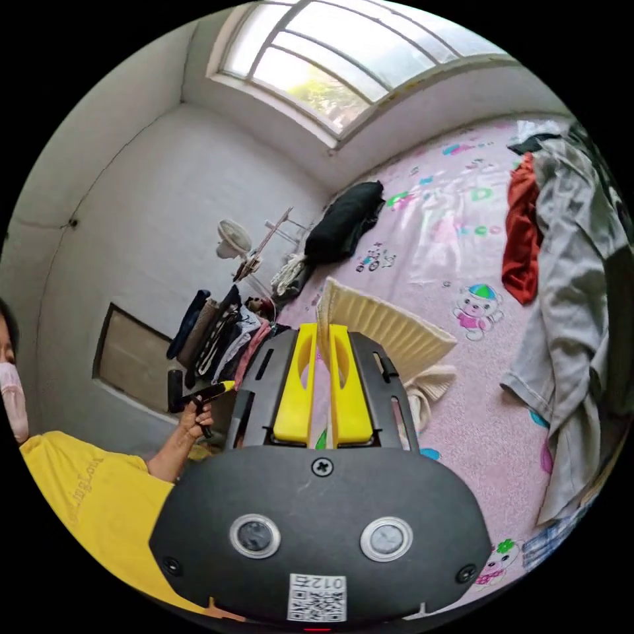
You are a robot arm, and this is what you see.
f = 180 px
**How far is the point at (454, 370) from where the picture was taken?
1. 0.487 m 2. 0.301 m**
2

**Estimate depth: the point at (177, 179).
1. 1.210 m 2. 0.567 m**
1

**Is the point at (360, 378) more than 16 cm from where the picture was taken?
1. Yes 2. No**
2

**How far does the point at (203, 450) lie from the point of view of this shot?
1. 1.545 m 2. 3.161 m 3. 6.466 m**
1

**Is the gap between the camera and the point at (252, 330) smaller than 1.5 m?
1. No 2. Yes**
2

